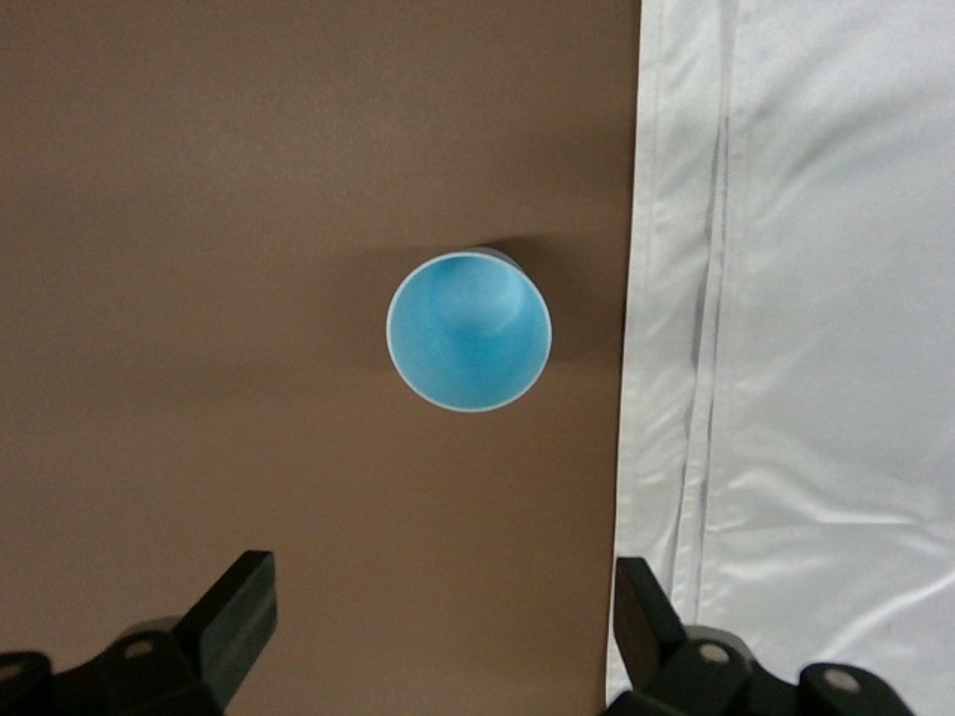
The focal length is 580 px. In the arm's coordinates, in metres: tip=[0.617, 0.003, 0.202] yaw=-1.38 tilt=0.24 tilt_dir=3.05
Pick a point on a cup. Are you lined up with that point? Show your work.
Cup: pixel (467, 330)
Going straight down, the gripper lands at: (477, 413)
Error right in the picture: about -0.010 m
Error up in the picture: about 0.020 m
Picture right, in the arm's axes = (cos(yaw), sin(yaw)) = (cos(-1.38), sin(-1.38)) = (0.190, -0.982)
Picture up, in the arm's axes = (-sin(yaw), cos(yaw)) = (0.982, 0.190)
Move = error right * picture right + error up * picture up = -0.010 * (0.190, -0.982) + 0.020 * (0.982, 0.190) = (0.018, 0.014) m
Target = tip + move = (0.617, 0.003) + (0.018, 0.014) = (0.635, 0.017) m
Distance to move = sqrt(0.018^2 + 0.014^2) = 0.023 m
Lined up (within 0.02 m)? 0.023 >= 0.02, so no
